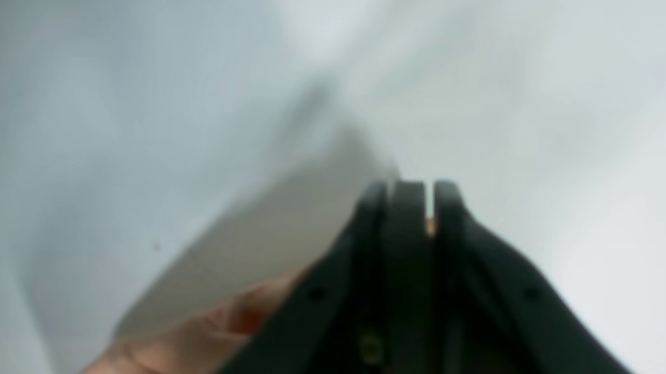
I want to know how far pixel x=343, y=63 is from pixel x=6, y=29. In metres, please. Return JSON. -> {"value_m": 0.133}
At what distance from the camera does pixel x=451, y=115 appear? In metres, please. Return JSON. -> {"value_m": 0.244}
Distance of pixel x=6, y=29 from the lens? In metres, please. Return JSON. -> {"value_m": 0.236}
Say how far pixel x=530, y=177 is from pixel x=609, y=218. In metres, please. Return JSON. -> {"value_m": 0.047}
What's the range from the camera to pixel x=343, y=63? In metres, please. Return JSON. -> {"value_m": 0.245}
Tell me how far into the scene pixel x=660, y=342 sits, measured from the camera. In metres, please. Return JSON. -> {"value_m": 0.228}
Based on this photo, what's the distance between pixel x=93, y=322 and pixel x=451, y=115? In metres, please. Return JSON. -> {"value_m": 0.175}
